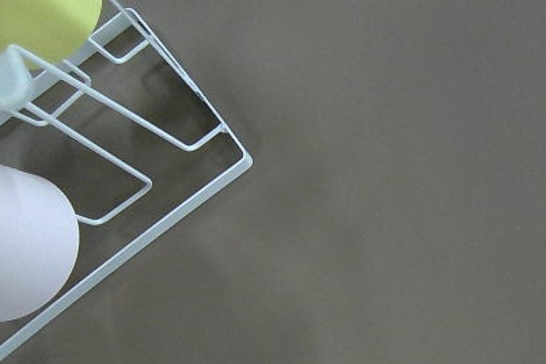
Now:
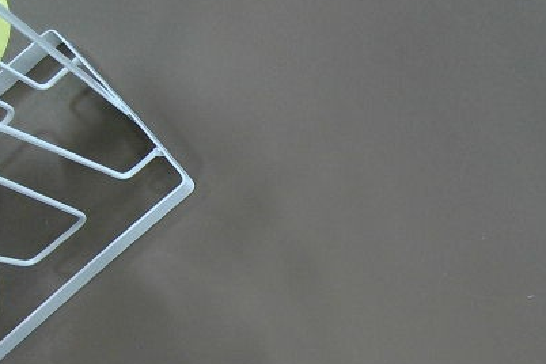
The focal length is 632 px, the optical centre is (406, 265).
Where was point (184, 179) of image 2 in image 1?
[244, 155]
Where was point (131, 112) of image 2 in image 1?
[198, 89]
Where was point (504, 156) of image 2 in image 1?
[543, 154]
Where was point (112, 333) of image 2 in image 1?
[168, 292]
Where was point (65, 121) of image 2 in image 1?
[135, 94]
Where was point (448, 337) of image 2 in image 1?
[480, 318]
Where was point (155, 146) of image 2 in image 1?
[219, 122]
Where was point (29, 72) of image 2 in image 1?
[106, 46]
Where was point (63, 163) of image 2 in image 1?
[133, 132]
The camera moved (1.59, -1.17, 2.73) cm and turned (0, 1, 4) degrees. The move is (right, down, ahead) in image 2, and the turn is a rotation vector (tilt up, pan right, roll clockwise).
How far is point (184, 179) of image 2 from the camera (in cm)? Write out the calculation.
Same point in image 1: (244, 155)
Lens distortion: small
With the camera's turn undone = (244, 155) rotated by (0, -1, -4) degrees = (225, 166)
Shift in x = 225 - 184 = 41 px
Pixels from centre = 225 - 406 = -181 px
Depth = (focal length * move right - pixels from centre * move ahead) / shift = (632 * 1.59 - (-181) * 2.73) / 41 = (1004.88 - (-494.13)) / 41 = 1499.01 / 41 = 36.6 cm
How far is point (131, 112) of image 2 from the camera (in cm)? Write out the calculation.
Same point in image 1: (198, 89)
Lens distortion: small
With the camera's turn undone = (198, 89) rotated by (0, -1, -4) degrees = (174, 103)
Shift in x = 174 - 131 = 43 px
Pixels from centre = 174 - 406 = -232 px
Depth = (focal length * move right - pixels from centre * move ahead) / shift = (632 * 1.59 - (-232) * 2.73) / 43 = (1004.88 - (-633.36)) / 43 = 1638.24 / 43 = 38.1 cm
